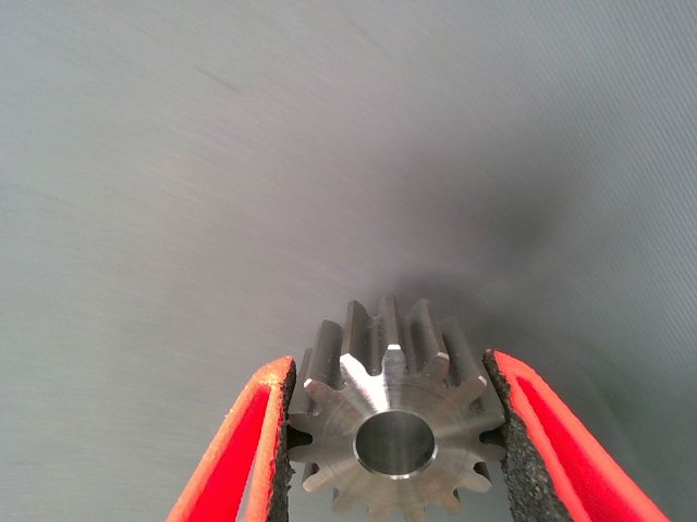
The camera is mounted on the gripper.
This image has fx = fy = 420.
**How far is the surface at <392, 45> from me, looking through this camera (millimeters)? A rough figure will do. Say it as you would aloud.**
One hundred twelve millimetres

**Checking: how far is the planetary gear located at <394, 427> from my camera right now (millimeters)? A rough figure will do. Say it as you would aloud.**
Eighty-one millimetres

**how far away is the surface at <549, 493> from the camera in this shot
Use millimeters. A rough figure will do. Say it as you would aloud.**
Sixty-two millimetres

**What distance separates the surface at <511, 474> from the camera (millimeters)? A rough figure will do. Say it as you would aloud.**
Seventy-seven millimetres

**Any idea how far the planetary gear located at <394, 427> is from the surface at <511, 474> (millimeters)? A rough figure will do. Say it as you would aloud.**
Twenty-three millimetres

**Compared to the surface at <478, 392>, how much farther from the lens is the surface at <16, 129> (millimeters)? A rough figure will do. Say it as you would aloud.**
Forty-six millimetres

**depth of the surface at <555, 295>
Use millimeters. A rough figure will do. Say it as you would aloud.**
One hundred twenty-seven millimetres

**If you measured straight from the surface at <478, 392> to the surface at <487, 221> with a ruler, what would you get (millimeters)? A rough figure will do. Say it as you would aloud.**
Sixty-one millimetres

